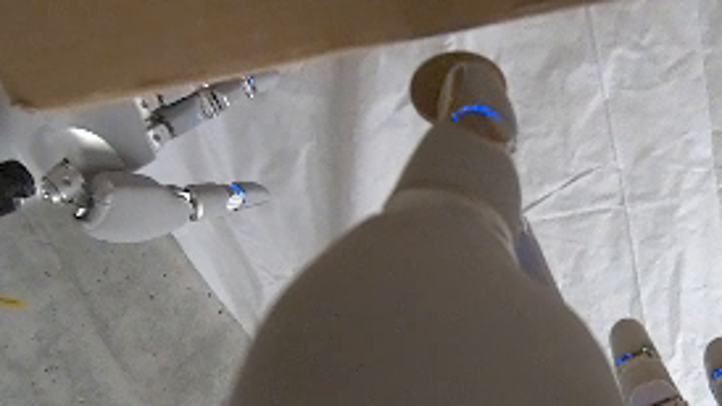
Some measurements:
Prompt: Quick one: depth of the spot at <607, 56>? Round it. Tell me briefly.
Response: The spot at <607, 56> appears at a camera distance of 65 cm.

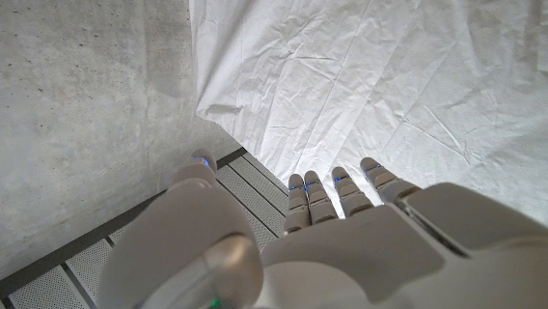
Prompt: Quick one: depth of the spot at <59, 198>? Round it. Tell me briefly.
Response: The spot at <59, 198> appears at a camera distance of 101 cm.

